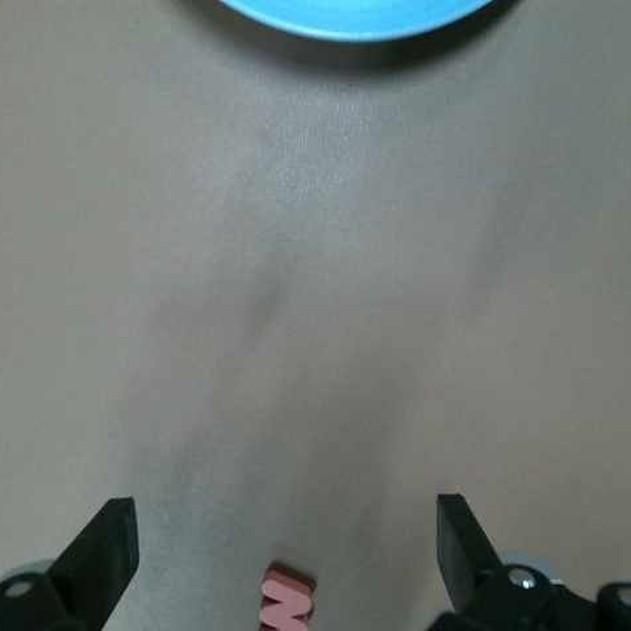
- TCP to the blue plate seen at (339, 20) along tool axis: 62 mm
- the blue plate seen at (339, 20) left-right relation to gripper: right
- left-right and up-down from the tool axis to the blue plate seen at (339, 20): right: 19 mm; up: 175 mm
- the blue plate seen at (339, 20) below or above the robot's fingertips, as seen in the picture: above
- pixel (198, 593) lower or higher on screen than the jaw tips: lower
